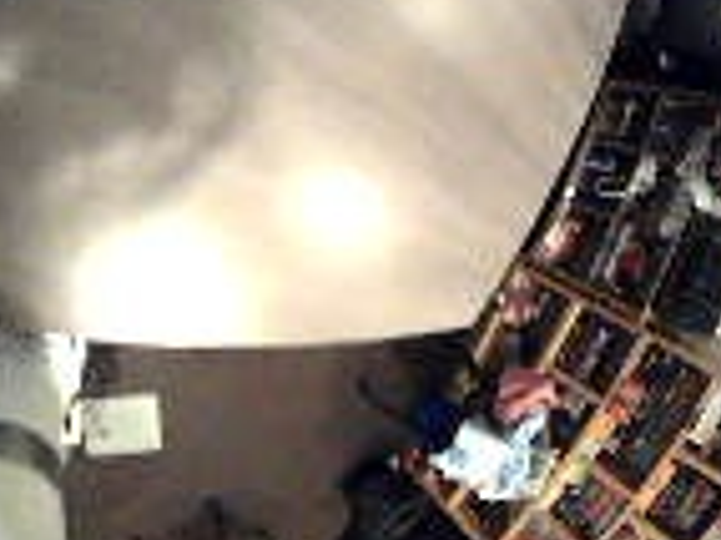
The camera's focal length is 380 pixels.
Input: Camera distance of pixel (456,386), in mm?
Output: The depth is 2087 mm.
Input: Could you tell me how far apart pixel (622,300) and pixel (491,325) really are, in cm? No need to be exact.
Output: I'd say 70 cm.
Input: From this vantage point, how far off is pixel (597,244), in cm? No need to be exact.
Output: Close to 183 cm.
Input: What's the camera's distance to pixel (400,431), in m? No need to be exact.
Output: I'd say 2.11 m.
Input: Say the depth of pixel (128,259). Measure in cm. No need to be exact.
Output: It's 28 cm away.
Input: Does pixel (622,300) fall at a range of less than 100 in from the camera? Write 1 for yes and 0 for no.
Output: 1
